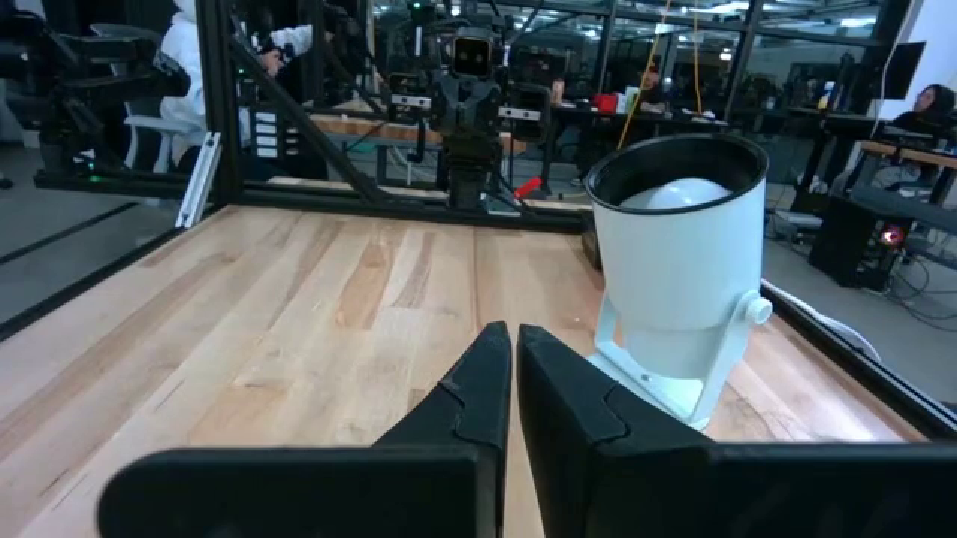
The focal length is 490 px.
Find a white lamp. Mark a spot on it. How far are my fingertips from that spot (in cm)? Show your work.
Where the fingertips would meet: pixel (521, 351), depth ≈ 10.9 cm
White lamp: pixel (676, 189), depth ≈ 30.7 cm
Ahead = object depth - fingertip depth = 30.7 - 10.9 = 19.8 cm
Right of the fingertips ≈ 11.7 cm
Down from the fingertips ≈ -6.9 cm
Straight-line distance = sqrt(ahead^2 + right^2 + down^2) = sqrt(19.8^2 + 11.7^2 + (-6.9)^2) = 24.0 cm
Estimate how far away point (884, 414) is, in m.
0.401
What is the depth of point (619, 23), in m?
3.491
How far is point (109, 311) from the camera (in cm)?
43.1
